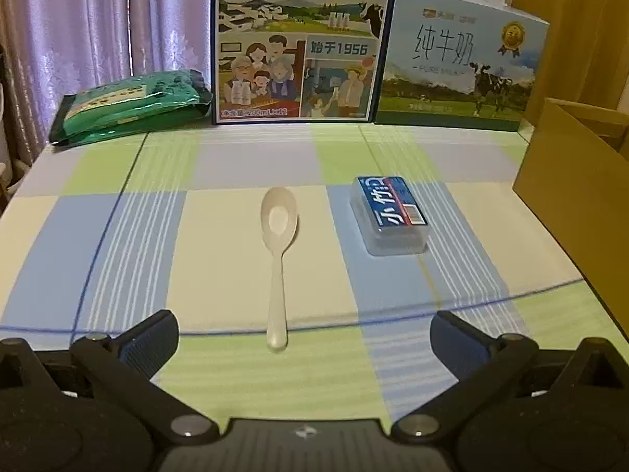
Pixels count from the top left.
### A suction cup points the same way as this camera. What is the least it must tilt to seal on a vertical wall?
roughly 43 deg

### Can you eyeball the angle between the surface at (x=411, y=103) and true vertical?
roughly 2 deg

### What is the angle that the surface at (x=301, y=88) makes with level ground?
roughly 88 deg

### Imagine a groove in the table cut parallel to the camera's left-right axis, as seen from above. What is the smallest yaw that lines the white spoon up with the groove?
roughly 84 deg

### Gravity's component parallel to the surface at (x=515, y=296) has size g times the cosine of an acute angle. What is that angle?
roughly 90 deg

